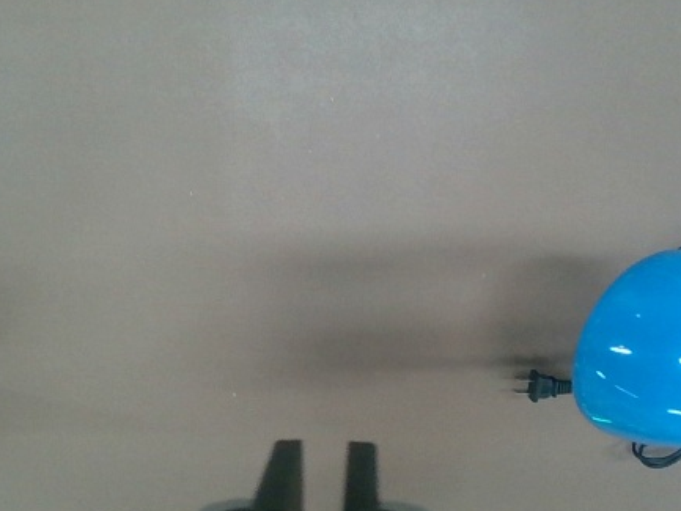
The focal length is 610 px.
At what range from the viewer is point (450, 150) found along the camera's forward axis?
1.703ft

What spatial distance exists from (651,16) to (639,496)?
0.439 m

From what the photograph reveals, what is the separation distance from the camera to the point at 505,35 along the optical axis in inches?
19.58

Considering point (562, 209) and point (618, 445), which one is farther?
point (618, 445)

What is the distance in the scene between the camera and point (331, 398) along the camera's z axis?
0.573m

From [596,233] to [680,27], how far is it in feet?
0.594

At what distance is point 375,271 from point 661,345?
0.912ft

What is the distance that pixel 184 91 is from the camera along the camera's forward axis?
52.6cm

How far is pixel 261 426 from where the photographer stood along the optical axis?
0.583 meters

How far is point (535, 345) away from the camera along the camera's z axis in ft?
1.800

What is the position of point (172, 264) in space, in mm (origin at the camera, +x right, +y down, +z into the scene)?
(-152, 9, 558)

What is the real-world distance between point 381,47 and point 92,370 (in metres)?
0.397

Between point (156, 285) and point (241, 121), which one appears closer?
point (241, 121)

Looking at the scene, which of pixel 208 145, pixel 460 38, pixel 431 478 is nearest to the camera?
pixel 460 38

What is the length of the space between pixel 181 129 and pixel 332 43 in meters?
0.149

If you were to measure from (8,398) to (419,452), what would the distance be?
1.305 ft

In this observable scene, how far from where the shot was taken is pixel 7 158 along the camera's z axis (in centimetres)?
54.9

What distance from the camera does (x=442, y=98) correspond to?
0.511m

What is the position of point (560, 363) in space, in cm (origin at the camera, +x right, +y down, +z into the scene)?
(20.3, 10.0, 55.0)

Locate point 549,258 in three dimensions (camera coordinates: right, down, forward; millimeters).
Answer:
(186, 3, 532)

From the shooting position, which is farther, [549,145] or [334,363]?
[334,363]

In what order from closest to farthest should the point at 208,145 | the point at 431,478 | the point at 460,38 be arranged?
the point at 460,38 → the point at 208,145 → the point at 431,478

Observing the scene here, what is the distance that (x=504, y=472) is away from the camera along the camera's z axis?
0.576m
